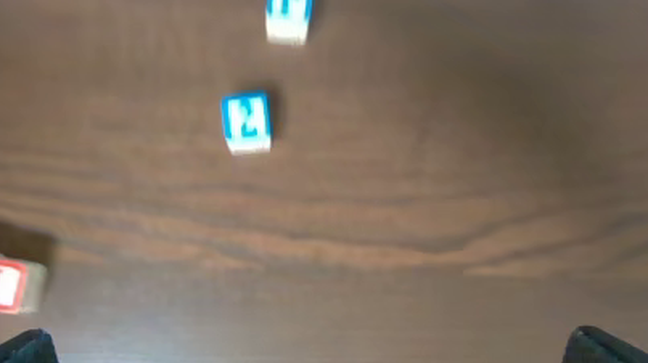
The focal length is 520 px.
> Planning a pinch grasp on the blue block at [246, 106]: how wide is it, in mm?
29
